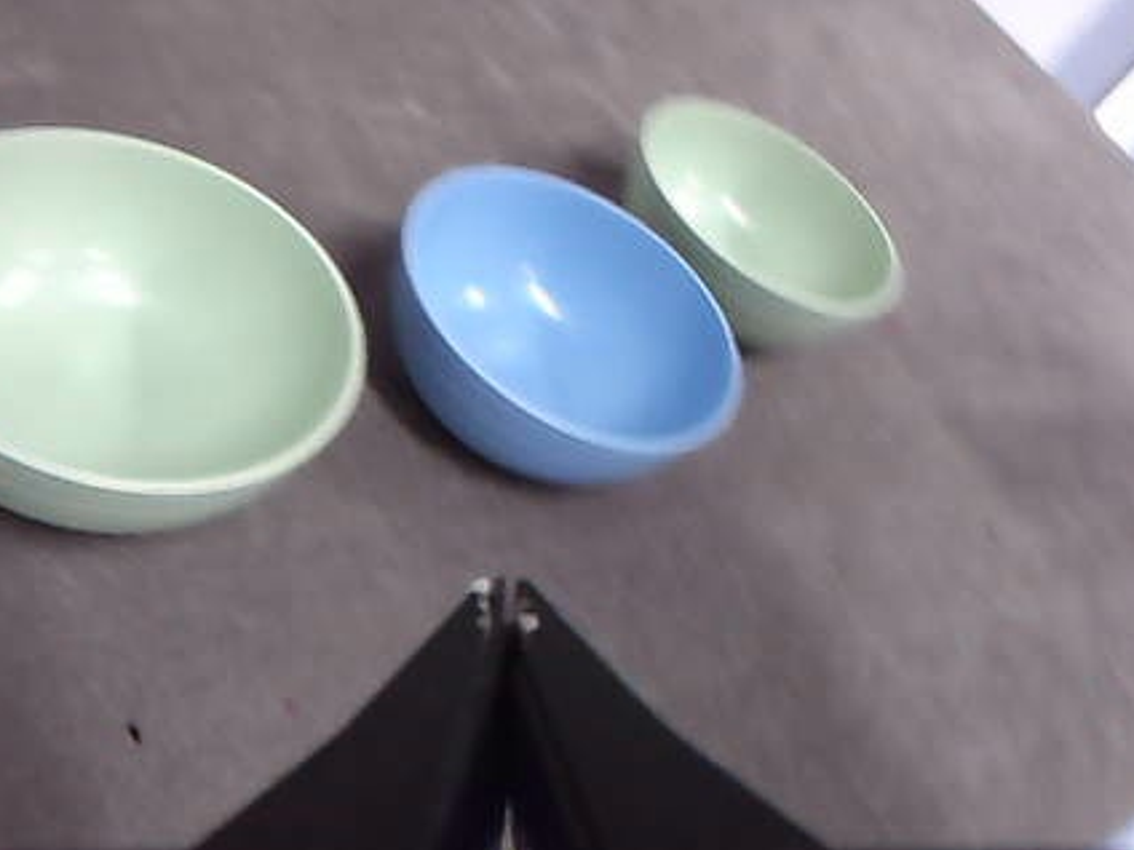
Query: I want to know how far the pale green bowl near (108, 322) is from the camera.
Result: Around 40.1 cm
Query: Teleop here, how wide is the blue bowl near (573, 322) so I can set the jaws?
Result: Around 13.4 cm
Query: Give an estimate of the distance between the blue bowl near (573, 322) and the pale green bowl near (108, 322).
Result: Around 18.8 cm
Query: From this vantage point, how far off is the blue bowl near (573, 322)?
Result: Around 50.1 cm
